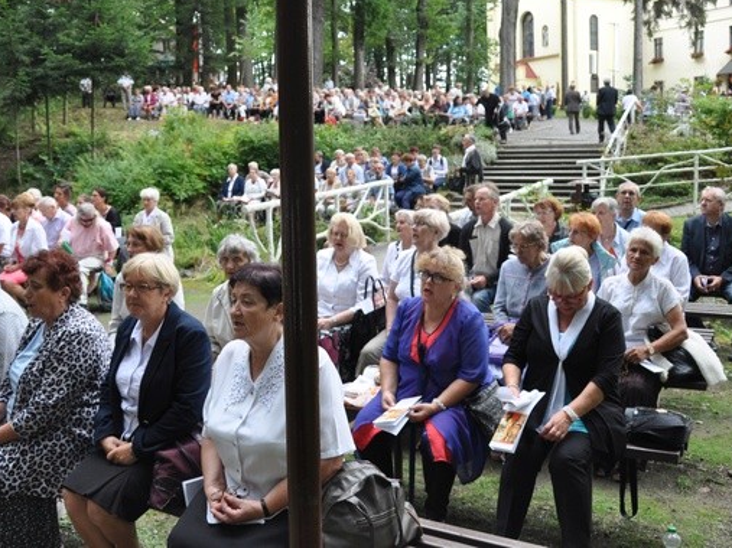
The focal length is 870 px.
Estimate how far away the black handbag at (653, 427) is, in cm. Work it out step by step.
Edges: (625, 424), (689, 433)
True size ~ 34.7 cm
Size in pixels = sqrt((689 - 625)**2 + (433 - 424)**2) = 65 px
Distance from the camera = focal length * true size / size in pixels = 870 * 34.7 / 65 = 464.4 cm
